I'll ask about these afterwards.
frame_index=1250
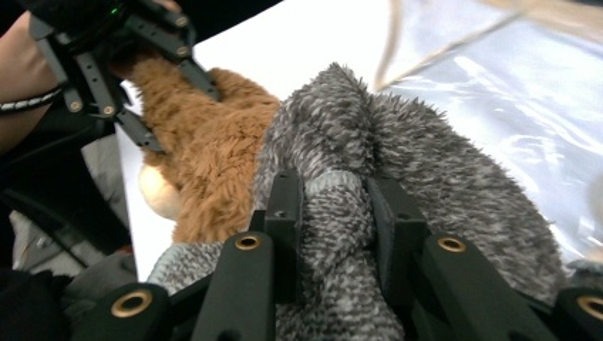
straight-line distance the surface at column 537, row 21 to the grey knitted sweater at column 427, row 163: 373 mm.
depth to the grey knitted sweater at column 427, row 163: 114 mm.
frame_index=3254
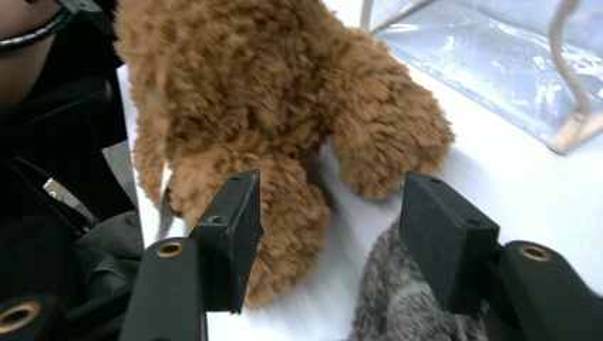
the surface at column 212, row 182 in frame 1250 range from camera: 180 mm.
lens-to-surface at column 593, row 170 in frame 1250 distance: 235 mm.
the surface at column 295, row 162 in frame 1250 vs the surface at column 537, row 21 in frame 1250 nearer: The surface at column 295, row 162 in frame 1250.
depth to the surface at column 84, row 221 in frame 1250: 500 mm.
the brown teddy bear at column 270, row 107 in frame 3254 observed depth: 155 mm.
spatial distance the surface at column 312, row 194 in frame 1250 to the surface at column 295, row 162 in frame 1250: 21 mm.
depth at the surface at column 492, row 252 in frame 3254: 72 mm.
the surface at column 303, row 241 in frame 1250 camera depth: 81 mm.
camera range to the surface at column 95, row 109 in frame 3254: 432 mm.
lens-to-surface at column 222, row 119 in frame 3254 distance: 154 mm.
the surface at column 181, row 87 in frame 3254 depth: 144 mm.
